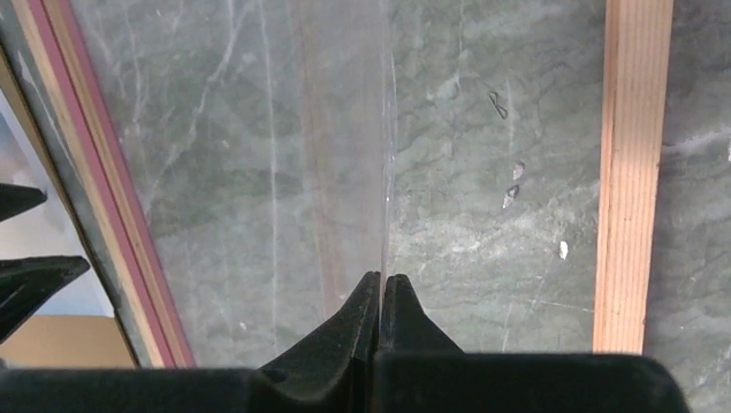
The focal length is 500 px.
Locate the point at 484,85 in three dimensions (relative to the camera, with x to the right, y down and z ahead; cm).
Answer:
(4.8, -4.9, 19.9)

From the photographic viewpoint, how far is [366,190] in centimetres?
24.9

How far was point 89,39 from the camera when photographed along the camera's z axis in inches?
12.34

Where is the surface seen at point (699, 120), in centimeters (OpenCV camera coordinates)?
(11.6, -3.0, 16.3)

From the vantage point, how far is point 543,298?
0.221 m

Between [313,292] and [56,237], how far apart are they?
0.846ft

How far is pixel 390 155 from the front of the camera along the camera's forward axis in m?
0.234

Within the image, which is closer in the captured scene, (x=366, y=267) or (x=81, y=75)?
(x=366, y=267)

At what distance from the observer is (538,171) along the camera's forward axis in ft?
0.657

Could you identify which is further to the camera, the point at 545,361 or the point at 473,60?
the point at 473,60

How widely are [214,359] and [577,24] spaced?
13.22 inches

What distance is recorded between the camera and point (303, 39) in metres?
0.235

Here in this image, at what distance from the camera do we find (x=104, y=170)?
1.186 ft

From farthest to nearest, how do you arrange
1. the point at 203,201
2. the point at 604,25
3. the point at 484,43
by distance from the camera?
the point at 203,201 > the point at 484,43 > the point at 604,25

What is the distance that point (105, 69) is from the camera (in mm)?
317

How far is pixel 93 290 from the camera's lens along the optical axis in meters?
0.431

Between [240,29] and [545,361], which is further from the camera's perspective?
[240,29]

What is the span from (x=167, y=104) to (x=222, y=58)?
5.7 cm

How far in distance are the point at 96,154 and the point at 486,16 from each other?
28.6cm

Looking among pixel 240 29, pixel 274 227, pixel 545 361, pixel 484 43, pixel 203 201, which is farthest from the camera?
pixel 203 201

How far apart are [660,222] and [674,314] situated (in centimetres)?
4.2

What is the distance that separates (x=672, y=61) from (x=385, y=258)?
0.156 m

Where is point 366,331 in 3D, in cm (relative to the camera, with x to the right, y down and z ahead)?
(0.0, 2.4, 9.6)
